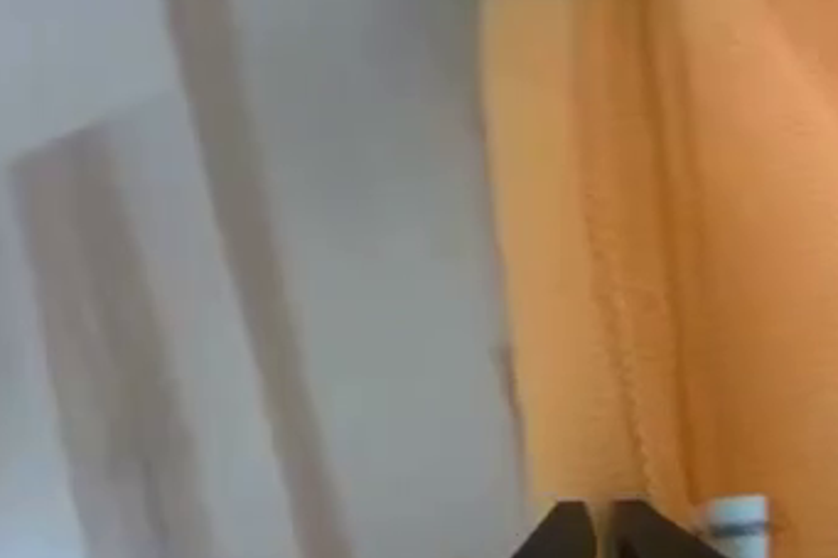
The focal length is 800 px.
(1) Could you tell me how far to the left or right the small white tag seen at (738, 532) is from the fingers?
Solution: 2 cm right
